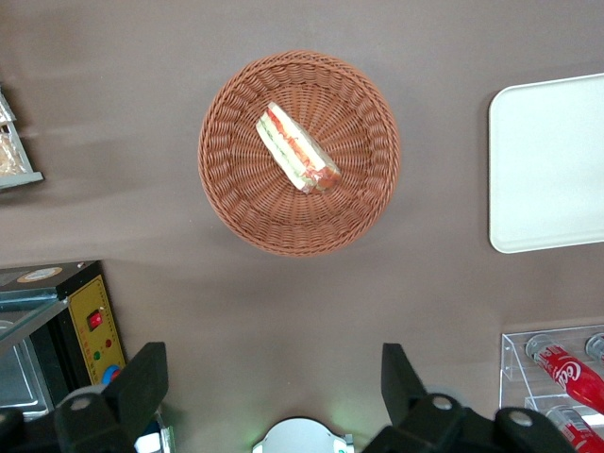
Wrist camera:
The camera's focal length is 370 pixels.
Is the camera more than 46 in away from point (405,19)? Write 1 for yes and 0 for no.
0

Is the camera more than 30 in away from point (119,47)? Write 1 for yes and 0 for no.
0

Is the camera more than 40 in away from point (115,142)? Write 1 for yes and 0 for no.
0

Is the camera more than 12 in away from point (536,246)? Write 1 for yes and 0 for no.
1

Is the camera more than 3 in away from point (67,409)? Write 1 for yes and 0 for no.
1

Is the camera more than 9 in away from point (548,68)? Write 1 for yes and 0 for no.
1

